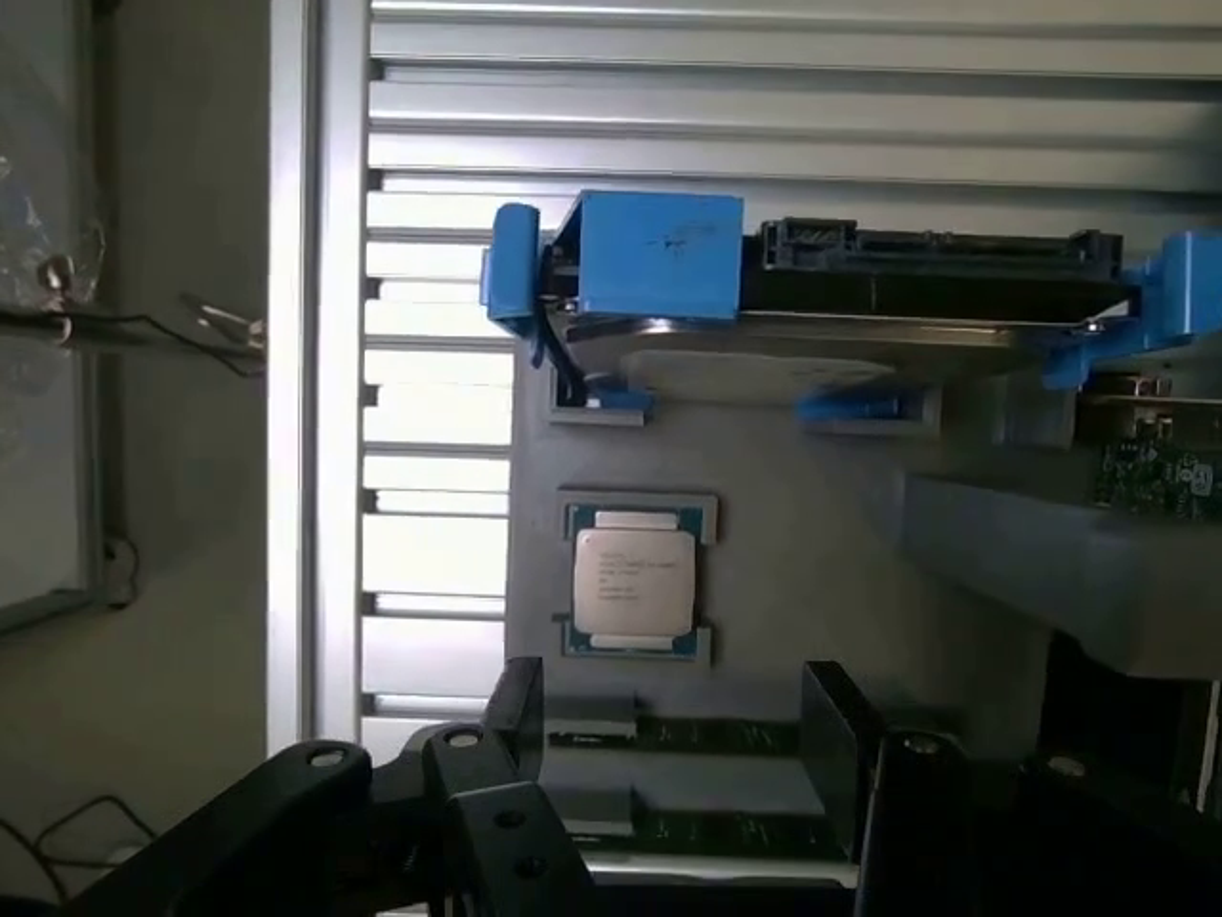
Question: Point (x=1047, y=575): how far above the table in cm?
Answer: 10.6 centimeters

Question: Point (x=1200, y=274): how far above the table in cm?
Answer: 16.0 centimeters

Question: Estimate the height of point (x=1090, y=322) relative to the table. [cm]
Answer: 14.8 centimeters

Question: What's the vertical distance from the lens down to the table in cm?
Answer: 27.8 centimeters

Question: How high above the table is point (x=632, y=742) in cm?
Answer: 2.1 centimeters

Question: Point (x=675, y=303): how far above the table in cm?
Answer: 15.8 centimeters

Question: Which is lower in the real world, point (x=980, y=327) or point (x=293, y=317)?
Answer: Point (x=293, y=317)

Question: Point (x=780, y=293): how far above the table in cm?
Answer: 15.1 centimeters

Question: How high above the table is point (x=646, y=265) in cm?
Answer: 15.8 centimeters

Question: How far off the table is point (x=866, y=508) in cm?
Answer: 0.0 centimeters

